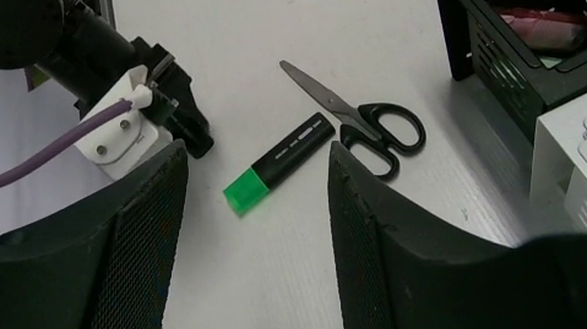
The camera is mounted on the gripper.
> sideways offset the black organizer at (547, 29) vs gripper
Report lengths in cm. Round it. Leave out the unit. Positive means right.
+18
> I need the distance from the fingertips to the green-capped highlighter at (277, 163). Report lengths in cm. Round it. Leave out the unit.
24
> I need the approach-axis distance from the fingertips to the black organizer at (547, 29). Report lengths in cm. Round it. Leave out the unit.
15
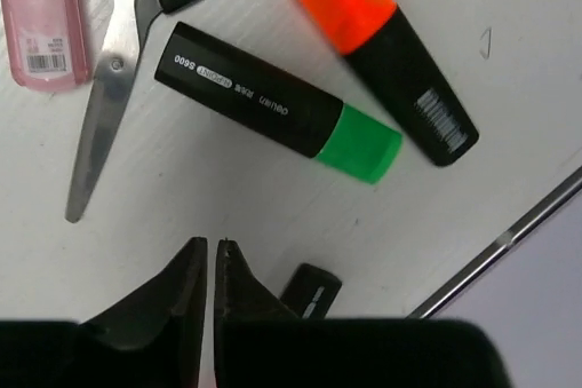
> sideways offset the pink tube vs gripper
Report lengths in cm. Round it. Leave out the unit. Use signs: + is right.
-6
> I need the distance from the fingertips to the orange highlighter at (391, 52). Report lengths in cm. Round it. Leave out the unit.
10
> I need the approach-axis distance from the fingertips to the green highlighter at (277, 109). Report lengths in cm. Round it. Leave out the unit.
6
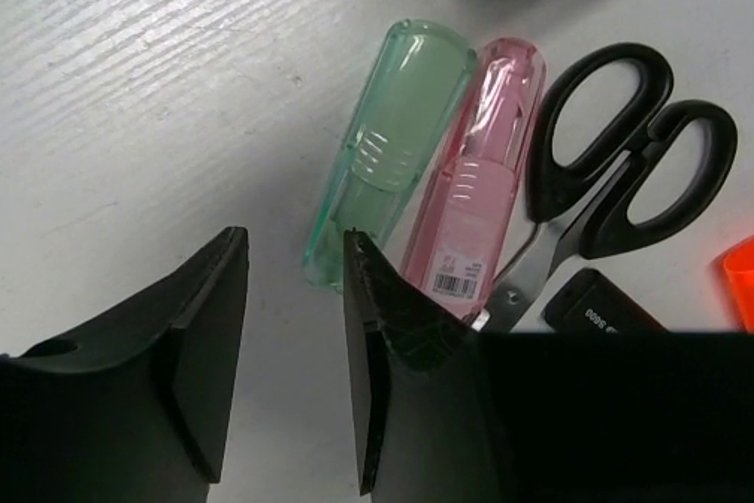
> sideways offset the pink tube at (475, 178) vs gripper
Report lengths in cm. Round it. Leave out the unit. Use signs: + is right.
+5
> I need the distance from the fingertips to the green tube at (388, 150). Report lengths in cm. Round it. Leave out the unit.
4
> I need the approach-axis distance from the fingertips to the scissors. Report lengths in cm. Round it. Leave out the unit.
4
